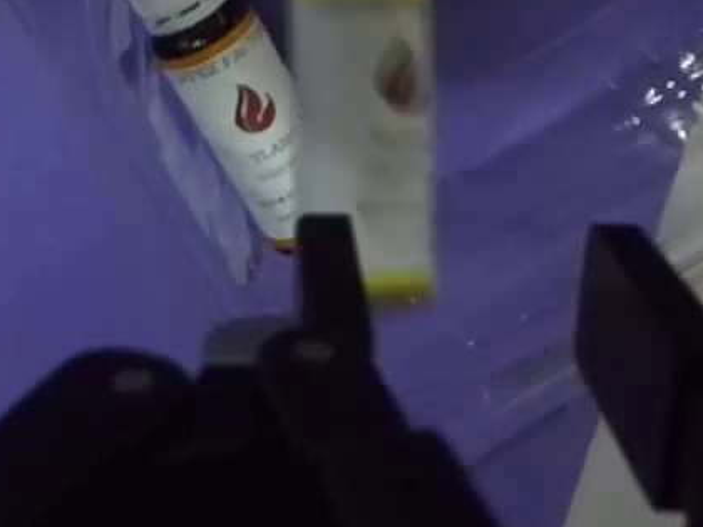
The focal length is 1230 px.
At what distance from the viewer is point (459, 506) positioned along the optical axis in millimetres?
98

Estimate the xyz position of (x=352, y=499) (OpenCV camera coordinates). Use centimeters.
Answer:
(0.0, 1.8, 9.7)

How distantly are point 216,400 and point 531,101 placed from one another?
0.674 ft

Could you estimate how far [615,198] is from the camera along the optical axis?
1.110ft

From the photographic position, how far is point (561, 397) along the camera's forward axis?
363mm

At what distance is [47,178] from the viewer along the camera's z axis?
287 millimetres

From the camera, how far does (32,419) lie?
4.44 inches

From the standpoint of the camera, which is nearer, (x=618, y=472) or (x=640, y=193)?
(x=640, y=193)

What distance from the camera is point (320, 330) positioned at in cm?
13.3

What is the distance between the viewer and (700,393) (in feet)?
0.457

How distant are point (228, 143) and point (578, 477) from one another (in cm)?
18.2

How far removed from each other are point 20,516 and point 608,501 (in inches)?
12.38

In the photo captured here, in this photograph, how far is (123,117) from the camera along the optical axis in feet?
0.934

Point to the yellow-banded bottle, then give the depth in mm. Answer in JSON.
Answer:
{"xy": [360, 107], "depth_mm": 234}

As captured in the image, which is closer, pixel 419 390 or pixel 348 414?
pixel 348 414

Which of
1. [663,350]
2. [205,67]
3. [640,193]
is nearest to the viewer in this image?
[663,350]

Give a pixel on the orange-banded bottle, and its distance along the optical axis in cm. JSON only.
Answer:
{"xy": [236, 116], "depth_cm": 25.4}

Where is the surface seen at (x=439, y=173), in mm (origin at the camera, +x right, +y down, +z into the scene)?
(22, -23, 316)

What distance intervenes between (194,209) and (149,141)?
21 millimetres
